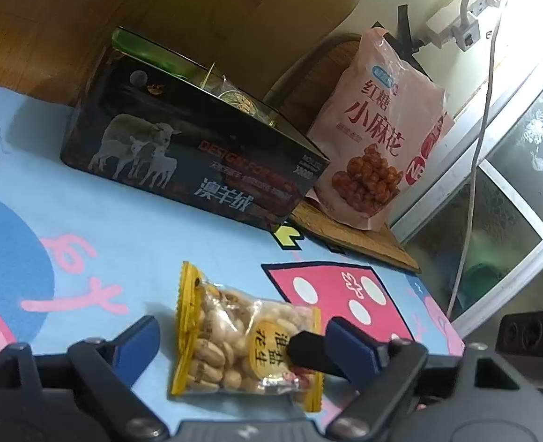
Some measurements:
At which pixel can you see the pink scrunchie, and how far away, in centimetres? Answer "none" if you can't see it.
none
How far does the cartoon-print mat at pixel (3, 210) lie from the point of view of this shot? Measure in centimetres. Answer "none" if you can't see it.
around 14cm
